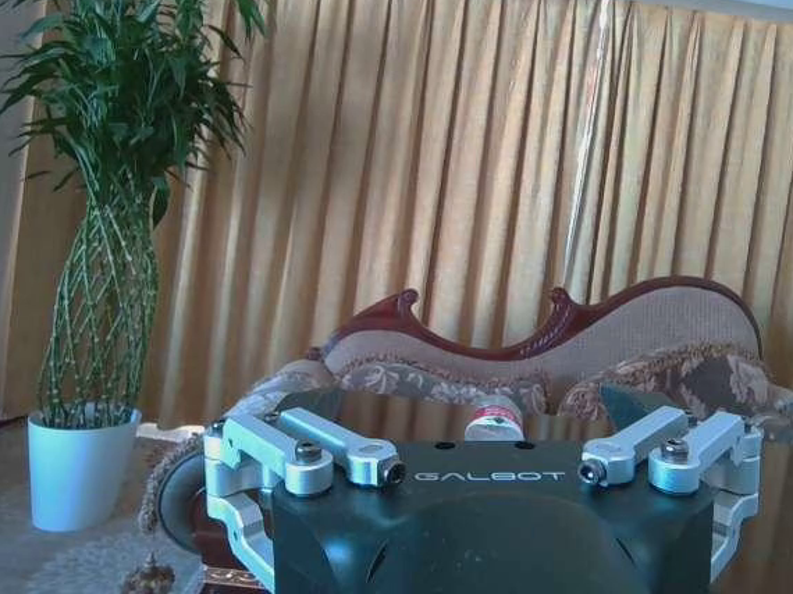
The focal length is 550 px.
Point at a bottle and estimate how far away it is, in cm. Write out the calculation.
Pixel: (495, 420)
Edges: (472, 418), (521, 418)
Size in pixels = 521 - 472 = 49 px
Actual size ~ 5.7 cm
Distance from the camera = focal length * actual size / size in pixels = 550 * 5.7 / 49 = 64.0 cm
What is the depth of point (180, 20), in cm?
190.3
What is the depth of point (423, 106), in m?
2.558
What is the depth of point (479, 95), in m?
2.550
